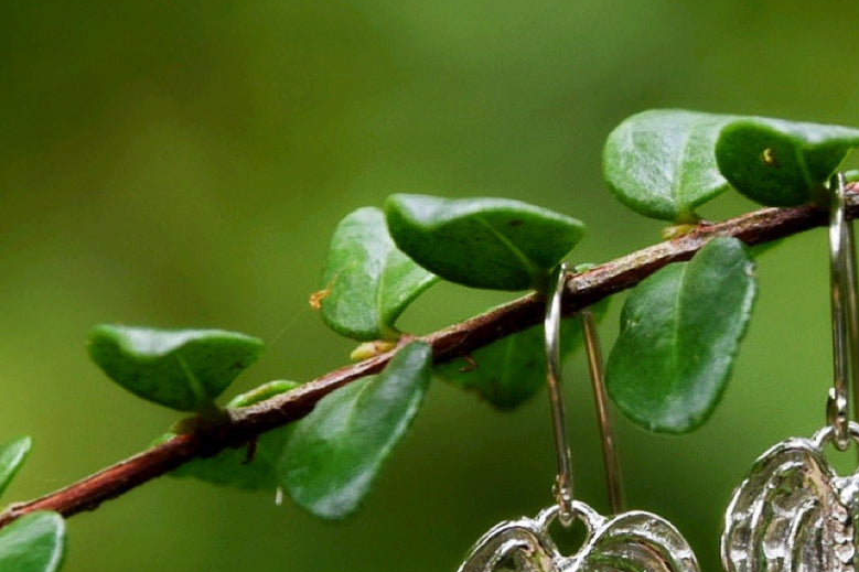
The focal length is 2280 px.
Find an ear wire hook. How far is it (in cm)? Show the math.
Position in the image: (846, 323)
Endpoints: (836, 173), (849, 441)
Size in the image = sqrt((849 - 836)^2 + (441 - 173)^2) = 268 px
Actual size: about 1.7 cm
Distance from the camera = focal length * actual size / size in the image = 2280 * 1.7 / 268 = 14.5 cm
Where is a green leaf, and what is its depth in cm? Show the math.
Position in the image: (483, 239)
Endpoints: (388, 227), (571, 248)
Size in the image = sqrt((571 - 388)^2 + (248 - 227)^2) = 184 px
Actual size: about 1.0 cm
Distance from the camera = focal length * actual size / size in the image = 2280 * 1.0 / 184 = 12.4 cm
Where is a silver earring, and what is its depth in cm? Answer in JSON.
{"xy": [850, 538], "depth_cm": 13.8}
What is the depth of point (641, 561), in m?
0.136
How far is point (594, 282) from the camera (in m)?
0.135
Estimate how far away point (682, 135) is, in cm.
13.8
